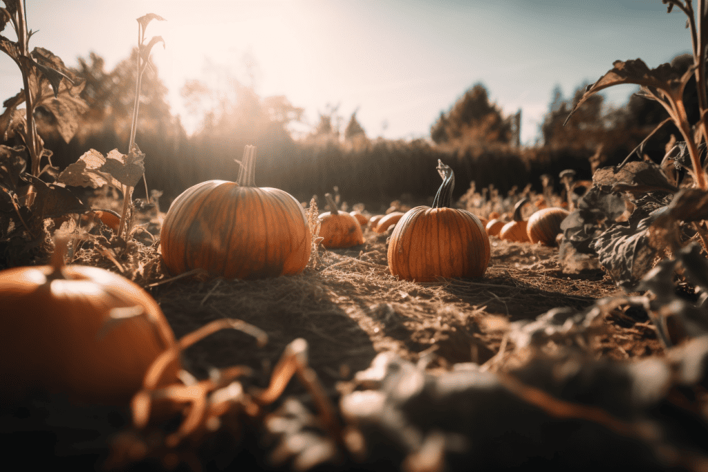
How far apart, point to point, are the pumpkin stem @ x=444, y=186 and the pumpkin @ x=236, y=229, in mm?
614 millimeters

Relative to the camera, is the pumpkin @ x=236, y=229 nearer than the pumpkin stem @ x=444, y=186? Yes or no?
yes

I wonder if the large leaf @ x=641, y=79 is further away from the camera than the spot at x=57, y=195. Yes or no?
no

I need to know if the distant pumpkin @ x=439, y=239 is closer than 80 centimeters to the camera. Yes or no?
no

